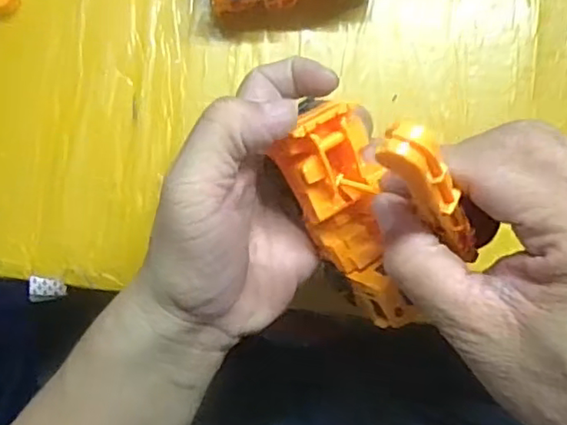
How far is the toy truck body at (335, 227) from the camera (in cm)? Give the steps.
Endpoints: (301, 101), (412, 322)
Actual size ≈ 10.8 cm
Size in pixels = √((412 - 301)² + (322 - 101)²) = 247 px
Focal length ≈ 600 px
Depth = focal length · actual size / size in pixels = 600 · 10.8 / 247 = 26.2 cm
